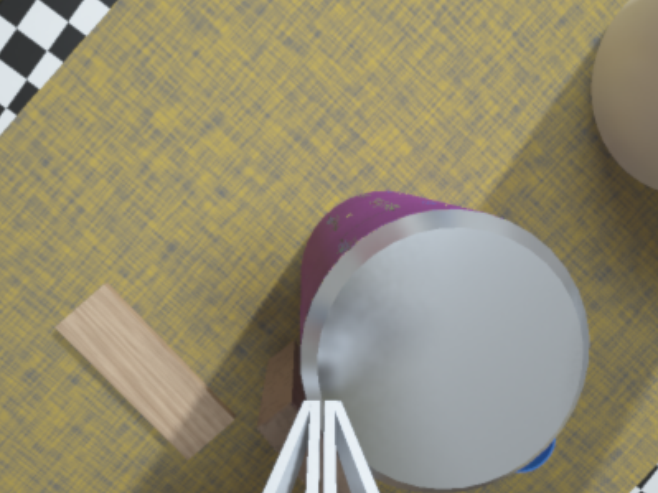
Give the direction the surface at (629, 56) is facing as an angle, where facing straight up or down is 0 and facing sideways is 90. around 86°
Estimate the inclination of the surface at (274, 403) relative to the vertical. around 1°
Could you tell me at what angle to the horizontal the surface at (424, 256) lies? around 0°
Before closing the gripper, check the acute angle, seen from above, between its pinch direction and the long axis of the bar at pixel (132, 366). around 48°
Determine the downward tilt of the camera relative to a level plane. around 81°
